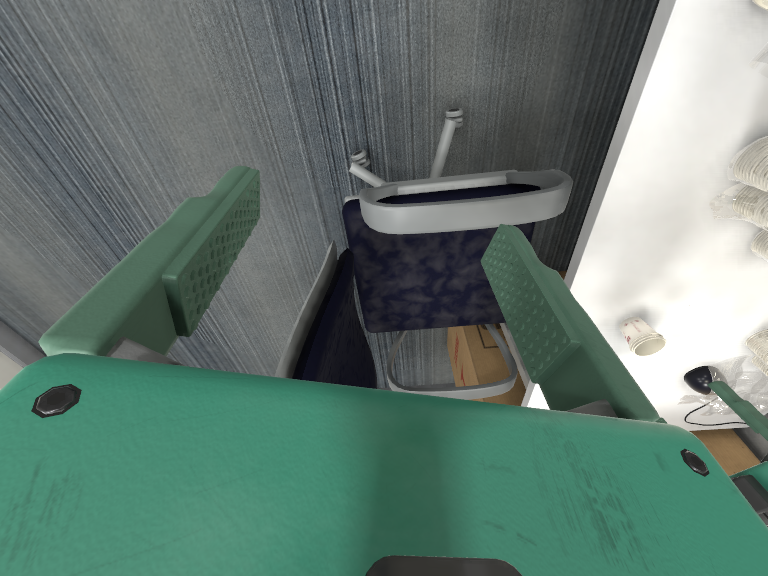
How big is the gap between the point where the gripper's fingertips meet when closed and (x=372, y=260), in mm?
668

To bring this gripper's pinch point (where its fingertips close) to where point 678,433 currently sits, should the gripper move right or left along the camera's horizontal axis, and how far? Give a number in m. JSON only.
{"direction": "right", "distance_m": 0.055}

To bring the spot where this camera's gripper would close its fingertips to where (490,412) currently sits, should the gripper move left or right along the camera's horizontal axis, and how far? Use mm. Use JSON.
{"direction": "right", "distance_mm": 18}

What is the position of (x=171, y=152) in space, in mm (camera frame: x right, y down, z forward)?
(-728, -464, 1095)

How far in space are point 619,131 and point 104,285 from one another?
0.51m

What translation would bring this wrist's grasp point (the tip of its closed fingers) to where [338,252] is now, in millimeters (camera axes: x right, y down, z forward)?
(-194, -122, 1228)

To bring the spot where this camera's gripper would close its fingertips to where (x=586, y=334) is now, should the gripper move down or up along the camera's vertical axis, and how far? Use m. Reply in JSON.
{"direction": "down", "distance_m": 0.044}

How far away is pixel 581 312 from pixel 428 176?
44.98 inches

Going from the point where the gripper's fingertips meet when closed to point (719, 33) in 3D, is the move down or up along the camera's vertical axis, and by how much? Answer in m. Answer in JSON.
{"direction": "up", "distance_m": 0.221}

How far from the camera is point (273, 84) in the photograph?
973mm

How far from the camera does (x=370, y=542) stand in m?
0.04

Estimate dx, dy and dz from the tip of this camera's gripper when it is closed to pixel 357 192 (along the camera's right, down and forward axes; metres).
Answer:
(-0.098, -0.328, 1.056)

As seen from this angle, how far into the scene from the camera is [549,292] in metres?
0.11

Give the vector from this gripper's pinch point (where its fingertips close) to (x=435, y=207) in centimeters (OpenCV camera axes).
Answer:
(8.4, -9.9, 37.1)

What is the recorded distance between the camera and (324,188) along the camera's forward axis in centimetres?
118.7

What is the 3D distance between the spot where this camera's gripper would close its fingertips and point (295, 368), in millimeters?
349

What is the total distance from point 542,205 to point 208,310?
61.60 inches

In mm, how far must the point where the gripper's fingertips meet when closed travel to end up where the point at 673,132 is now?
439

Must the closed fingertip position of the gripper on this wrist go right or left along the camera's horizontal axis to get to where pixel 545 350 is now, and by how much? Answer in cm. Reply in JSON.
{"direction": "right", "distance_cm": 5.2}

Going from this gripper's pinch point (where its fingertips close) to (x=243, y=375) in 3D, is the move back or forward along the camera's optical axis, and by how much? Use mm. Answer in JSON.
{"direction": "back", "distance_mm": 96}
